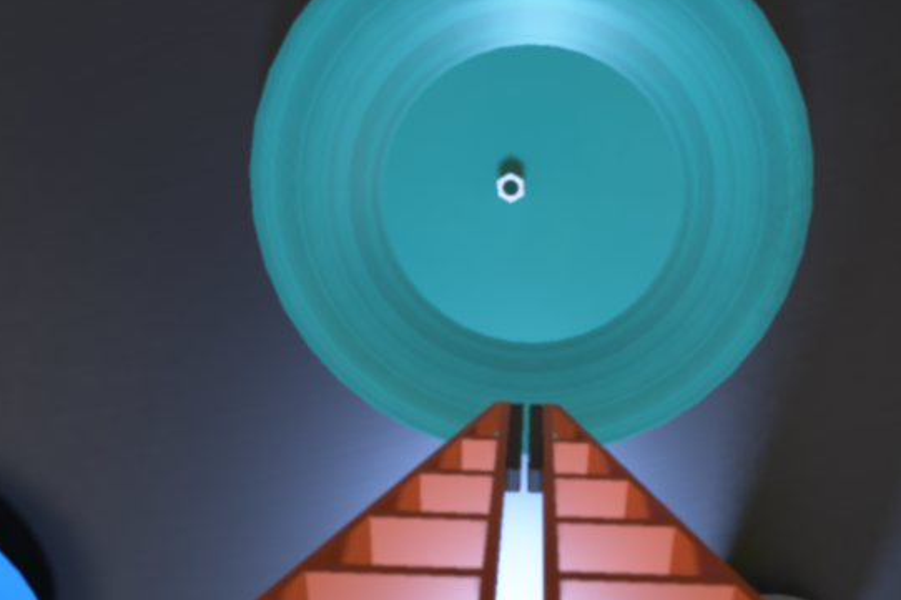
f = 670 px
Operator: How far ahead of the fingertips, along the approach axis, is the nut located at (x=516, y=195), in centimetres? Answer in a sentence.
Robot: In the gripper's forward direction, the gap from the tips to the nut located at (x=516, y=195) measures 16.0 centimetres.
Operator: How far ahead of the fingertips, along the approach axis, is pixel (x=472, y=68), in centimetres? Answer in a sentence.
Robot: In the gripper's forward direction, the gap from the tips to pixel (x=472, y=68) measures 16.5 centimetres.
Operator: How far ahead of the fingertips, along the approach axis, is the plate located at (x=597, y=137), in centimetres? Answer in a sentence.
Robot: In the gripper's forward direction, the gap from the tips to the plate located at (x=597, y=137) measures 16.5 centimetres.
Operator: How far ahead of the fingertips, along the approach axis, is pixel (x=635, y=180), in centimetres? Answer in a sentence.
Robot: In the gripper's forward direction, the gap from the tips to pixel (x=635, y=180) measures 16.5 centimetres.
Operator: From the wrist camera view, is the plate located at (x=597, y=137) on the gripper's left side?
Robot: No
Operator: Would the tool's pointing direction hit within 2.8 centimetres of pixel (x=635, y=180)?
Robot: No
